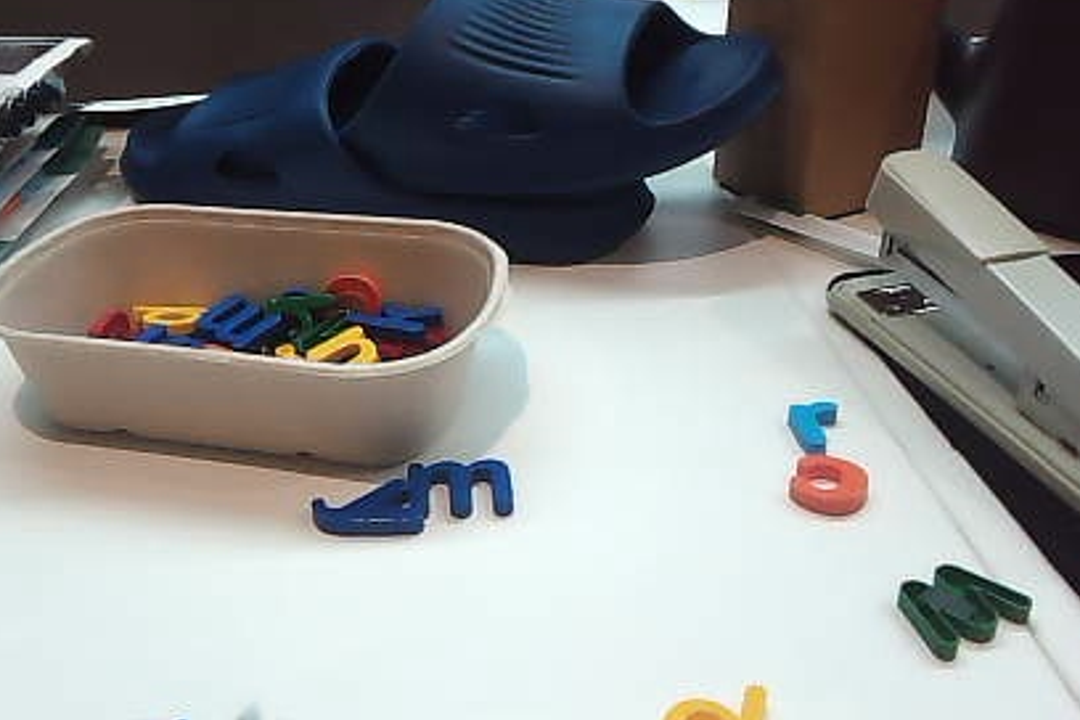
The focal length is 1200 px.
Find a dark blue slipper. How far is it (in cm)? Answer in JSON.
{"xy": [533, 86], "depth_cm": 50.0}
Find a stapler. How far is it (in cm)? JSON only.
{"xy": [970, 305], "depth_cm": 40.6}
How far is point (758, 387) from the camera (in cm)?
43.3
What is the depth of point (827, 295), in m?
0.492
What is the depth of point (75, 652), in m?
0.338
